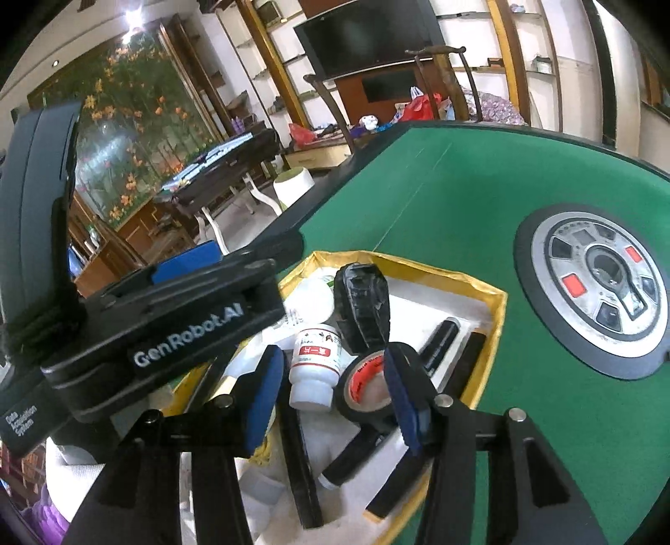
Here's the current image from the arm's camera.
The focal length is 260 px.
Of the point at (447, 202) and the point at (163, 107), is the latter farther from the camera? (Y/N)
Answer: Y
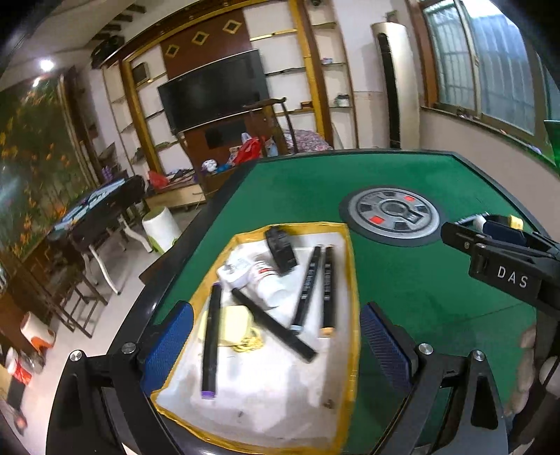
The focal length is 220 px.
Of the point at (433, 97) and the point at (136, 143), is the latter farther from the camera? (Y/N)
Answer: Y
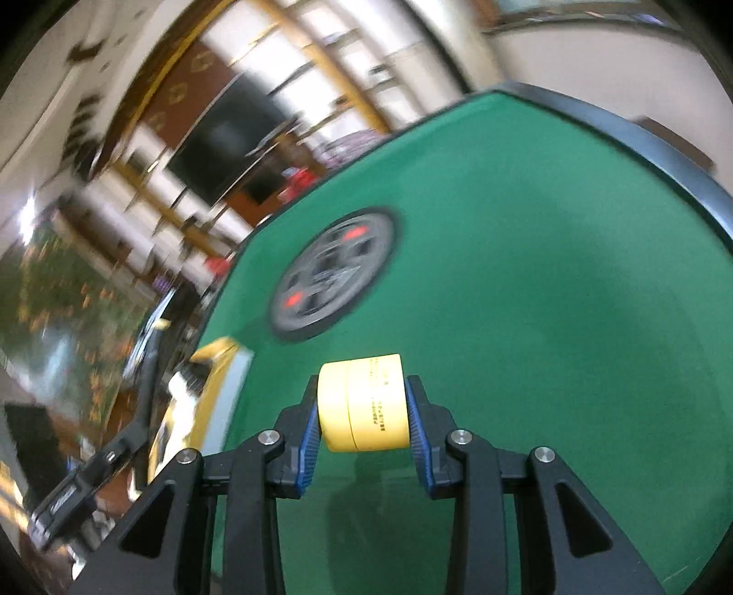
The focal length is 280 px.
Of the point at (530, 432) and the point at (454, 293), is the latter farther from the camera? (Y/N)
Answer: Y
